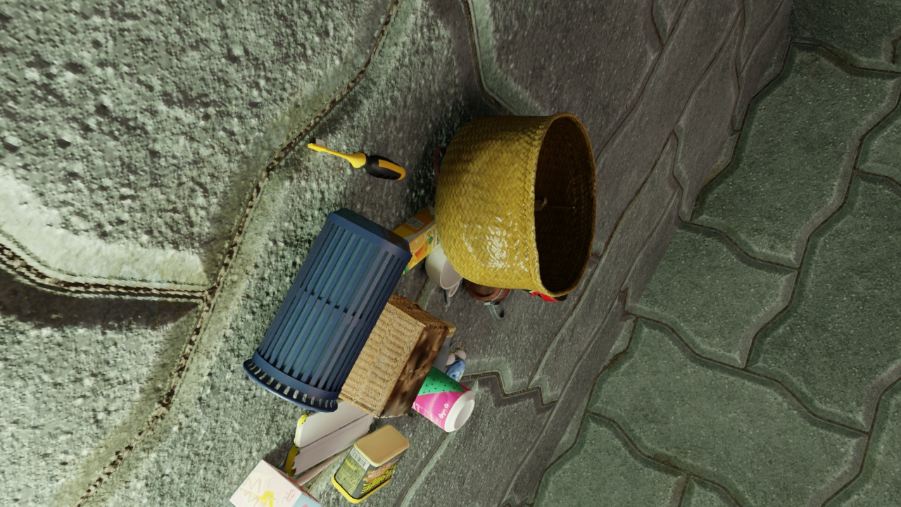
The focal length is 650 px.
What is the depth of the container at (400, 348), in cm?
110.5
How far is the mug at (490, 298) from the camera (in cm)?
137.3
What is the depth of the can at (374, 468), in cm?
125.8
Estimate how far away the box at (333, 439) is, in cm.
115.6
